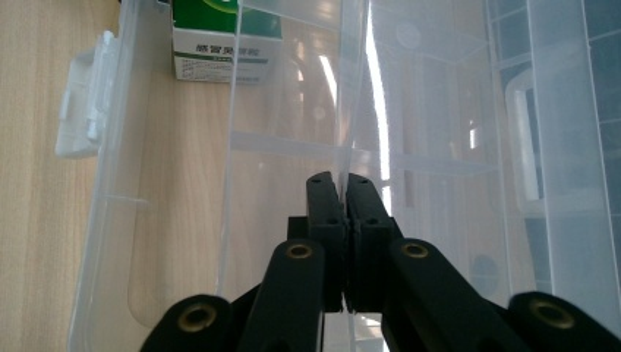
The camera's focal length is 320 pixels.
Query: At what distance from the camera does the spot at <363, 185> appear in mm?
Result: approx. 112 millimeters
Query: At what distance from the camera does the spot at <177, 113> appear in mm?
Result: approx. 278 millimeters
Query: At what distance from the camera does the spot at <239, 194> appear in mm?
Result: approx. 277 millimeters
